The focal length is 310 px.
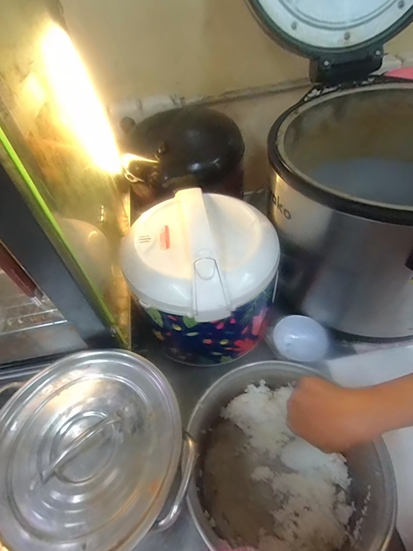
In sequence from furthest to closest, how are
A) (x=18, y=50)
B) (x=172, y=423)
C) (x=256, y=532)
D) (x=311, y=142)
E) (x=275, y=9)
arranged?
(x=18, y=50), (x=311, y=142), (x=275, y=9), (x=256, y=532), (x=172, y=423)

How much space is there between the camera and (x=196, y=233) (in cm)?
46.0

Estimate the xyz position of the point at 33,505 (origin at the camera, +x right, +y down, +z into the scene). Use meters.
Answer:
(-0.179, 0.238, 0.320)

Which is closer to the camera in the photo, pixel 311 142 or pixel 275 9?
pixel 275 9

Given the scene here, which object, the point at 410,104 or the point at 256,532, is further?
the point at 410,104

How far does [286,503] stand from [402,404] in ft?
0.763

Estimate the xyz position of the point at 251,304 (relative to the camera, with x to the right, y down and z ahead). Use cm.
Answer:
(6.6, 4.2, 45.3)

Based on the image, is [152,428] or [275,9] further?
[275,9]

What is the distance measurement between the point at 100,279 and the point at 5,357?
0.613ft

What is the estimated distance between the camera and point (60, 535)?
301 mm

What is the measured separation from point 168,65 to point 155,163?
1.921ft

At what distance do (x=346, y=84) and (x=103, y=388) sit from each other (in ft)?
2.176

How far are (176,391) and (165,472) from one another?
245 mm

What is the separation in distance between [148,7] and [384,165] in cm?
81.7

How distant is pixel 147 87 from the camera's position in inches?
42.45

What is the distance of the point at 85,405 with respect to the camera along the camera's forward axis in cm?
38.1

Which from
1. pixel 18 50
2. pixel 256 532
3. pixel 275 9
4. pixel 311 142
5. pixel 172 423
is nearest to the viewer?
pixel 172 423

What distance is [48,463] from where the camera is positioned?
0.344 metres

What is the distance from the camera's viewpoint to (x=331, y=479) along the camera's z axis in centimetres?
43.3

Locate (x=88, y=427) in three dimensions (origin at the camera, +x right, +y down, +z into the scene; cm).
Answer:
(-14.0, 18.0, 36.6)

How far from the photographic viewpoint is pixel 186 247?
1.485ft

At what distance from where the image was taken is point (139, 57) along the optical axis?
3.320ft

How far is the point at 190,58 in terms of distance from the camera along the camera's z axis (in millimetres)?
943
